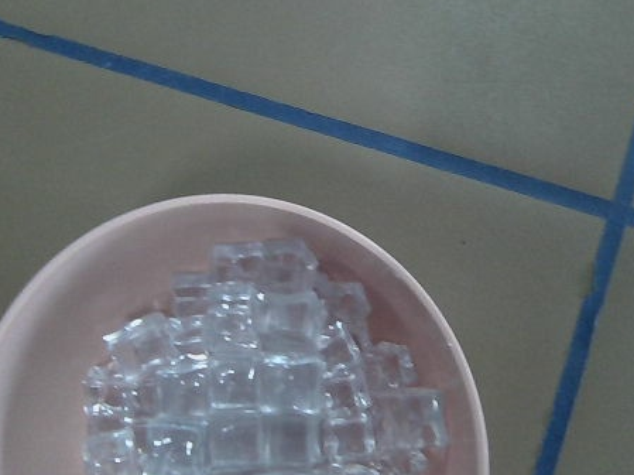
What distance is point [545, 348] from the camera at?
(A) 175 millimetres
(B) 615 millimetres
(C) 1156 millimetres
(D) 328 millimetres
-> D
How far into the scene is point [544, 390], counting from the camera?
(A) 151 millimetres
(B) 325 millimetres
(C) 32 millimetres
(D) 70 millimetres
-> B
Depth estimate for point [10, 0], please.
(A) 392 millimetres
(B) 268 millimetres
-> A
distance camera point [0, 362]
(A) 432 millimetres
(B) 266 millimetres
-> B
How far away does point [466, 378] sit from the point where this was shot?
(A) 151 millimetres
(B) 237 millimetres
(C) 370 millimetres
(D) 97 millimetres
-> B
Depth reading at point [30, 402]?
(A) 285 millimetres
(B) 1367 millimetres
(C) 480 millimetres
(D) 810 millimetres
-> A
Checking: how far is point [202, 324] from my camera right now?
(A) 299 millimetres
(B) 197 millimetres
(C) 455 millimetres
-> A
What is the Euclidean distance between point [30, 402] and point [0, 362]?
(A) 51 millimetres
(B) 28 millimetres
(C) 15 millimetres
(D) 8 millimetres
-> B
